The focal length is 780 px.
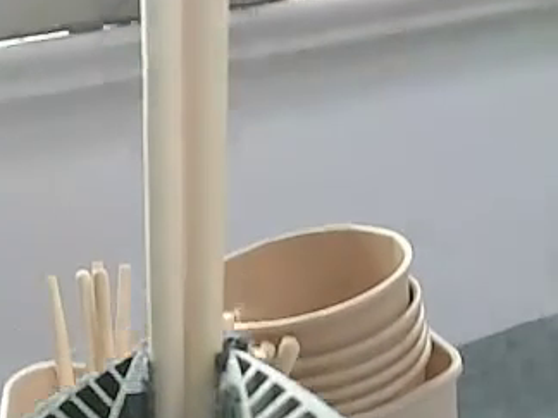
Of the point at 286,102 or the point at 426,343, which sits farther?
the point at 286,102

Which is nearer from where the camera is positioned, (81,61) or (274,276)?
(274,276)

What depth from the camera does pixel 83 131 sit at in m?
0.462

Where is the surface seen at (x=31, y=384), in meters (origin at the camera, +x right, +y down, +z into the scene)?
(-0.090, 0.064, 0.273)

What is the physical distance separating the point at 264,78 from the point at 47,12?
0.142m

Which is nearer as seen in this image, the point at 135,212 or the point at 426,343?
the point at 426,343

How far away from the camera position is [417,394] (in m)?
0.238

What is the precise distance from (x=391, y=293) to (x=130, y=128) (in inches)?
10.94

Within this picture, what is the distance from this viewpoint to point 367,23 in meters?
0.496

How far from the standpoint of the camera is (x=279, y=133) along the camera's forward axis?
512mm

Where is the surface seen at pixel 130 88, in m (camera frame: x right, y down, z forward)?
(-0.088, -0.071, 0.456)

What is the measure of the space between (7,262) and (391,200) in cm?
26.5

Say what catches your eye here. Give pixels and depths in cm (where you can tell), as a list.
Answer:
- basket (436, 384): 24.0 cm
- upright chopsticks (93, 315)
- paper cups (324, 301)

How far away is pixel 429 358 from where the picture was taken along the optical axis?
0.255m

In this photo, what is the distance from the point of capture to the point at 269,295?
288mm

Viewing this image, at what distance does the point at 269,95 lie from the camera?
1.652ft

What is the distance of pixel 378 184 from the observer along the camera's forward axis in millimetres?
550

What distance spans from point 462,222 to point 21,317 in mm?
319
